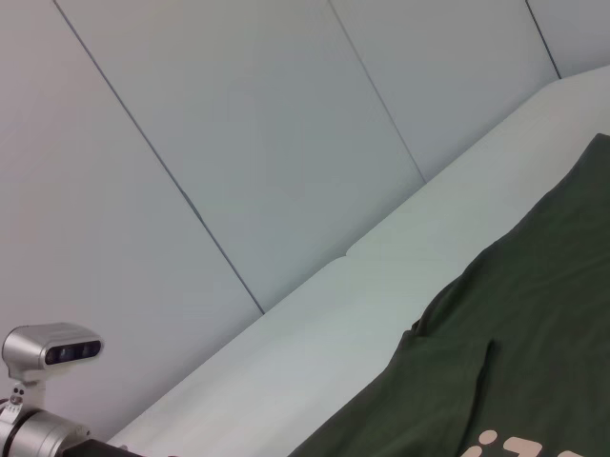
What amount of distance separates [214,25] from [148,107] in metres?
0.162

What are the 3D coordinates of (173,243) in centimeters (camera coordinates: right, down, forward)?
(-20.4, 1.8, 86.6)

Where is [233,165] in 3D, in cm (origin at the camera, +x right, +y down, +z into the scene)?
(-11.9, -10.3, 90.0)

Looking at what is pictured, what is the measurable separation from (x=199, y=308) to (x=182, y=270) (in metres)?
0.066

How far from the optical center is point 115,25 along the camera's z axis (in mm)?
809

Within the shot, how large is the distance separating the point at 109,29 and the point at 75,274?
0.343 m

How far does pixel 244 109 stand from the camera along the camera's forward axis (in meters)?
0.901

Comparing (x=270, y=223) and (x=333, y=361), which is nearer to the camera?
(x=333, y=361)

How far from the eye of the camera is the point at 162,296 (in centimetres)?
86.1

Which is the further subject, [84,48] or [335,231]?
[335,231]

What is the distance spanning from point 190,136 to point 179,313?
0.267 meters

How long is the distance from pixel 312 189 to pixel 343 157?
0.269 ft

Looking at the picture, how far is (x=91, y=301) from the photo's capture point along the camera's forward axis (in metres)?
0.818

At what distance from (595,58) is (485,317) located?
2.482ft

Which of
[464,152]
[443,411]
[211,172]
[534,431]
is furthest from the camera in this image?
[464,152]

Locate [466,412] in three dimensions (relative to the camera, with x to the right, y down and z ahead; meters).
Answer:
(0.119, 0.139, 0.445)

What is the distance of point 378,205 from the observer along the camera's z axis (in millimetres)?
1023

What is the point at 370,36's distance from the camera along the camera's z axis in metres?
0.993

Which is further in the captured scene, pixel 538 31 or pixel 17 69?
pixel 538 31

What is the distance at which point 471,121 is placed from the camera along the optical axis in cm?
110.3

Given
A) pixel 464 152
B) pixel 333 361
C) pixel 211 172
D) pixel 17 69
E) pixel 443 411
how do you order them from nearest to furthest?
pixel 443 411, pixel 333 361, pixel 17 69, pixel 211 172, pixel 464 152

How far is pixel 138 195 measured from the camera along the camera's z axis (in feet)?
2.751

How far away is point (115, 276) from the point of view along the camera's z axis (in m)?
0.831
